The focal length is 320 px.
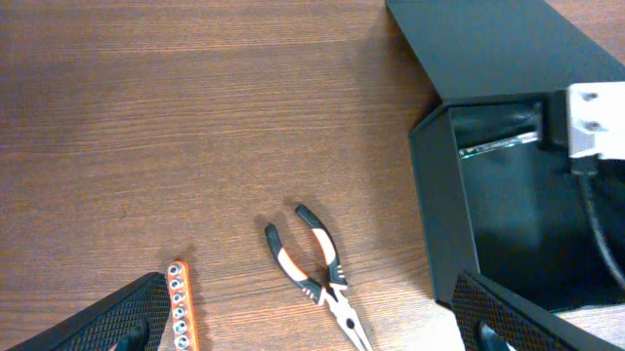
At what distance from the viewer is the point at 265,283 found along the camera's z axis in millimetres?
312

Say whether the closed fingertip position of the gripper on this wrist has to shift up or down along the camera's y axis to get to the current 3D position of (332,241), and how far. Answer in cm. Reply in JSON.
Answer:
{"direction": "down", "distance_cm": 3.0}

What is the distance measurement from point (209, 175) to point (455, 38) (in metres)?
0.298

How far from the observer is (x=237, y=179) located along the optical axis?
12.92 inches

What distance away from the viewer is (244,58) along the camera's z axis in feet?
1.157

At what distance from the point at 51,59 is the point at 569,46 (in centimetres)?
55.7

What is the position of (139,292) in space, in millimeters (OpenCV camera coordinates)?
(-44, 29, 79)

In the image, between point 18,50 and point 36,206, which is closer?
point 36,206

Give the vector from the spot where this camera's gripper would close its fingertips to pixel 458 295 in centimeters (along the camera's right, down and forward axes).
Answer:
(4.4, 0.2, -0.1)

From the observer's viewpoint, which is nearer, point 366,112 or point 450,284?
point 450,284

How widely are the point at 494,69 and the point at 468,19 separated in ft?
0.317

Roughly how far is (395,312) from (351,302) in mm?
47

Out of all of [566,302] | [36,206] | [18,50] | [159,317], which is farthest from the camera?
[18,50]

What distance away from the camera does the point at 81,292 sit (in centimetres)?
29.8

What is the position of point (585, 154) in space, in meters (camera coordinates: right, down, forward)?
(0.182, -0.014, 0.210)

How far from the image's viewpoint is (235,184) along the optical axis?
1.074 feet

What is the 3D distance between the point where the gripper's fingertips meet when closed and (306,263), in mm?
230

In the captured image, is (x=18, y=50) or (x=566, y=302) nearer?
(x=566, y=302)

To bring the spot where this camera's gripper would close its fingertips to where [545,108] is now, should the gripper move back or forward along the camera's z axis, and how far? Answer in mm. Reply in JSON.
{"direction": "forward", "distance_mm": 136}

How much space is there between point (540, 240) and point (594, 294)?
0.210 feet

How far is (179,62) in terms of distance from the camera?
34.6 centimetres

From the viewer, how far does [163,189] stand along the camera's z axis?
321mm

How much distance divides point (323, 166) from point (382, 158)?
0.065 meters

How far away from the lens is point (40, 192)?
1.019ft

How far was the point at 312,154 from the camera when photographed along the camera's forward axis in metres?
0.339

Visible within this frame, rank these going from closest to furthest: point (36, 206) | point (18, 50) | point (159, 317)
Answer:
1. point (159, 317)
2. point (36, 206)
3. point (18, 50)

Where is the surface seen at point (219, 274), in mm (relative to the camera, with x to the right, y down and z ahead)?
(-92, 97, 310)
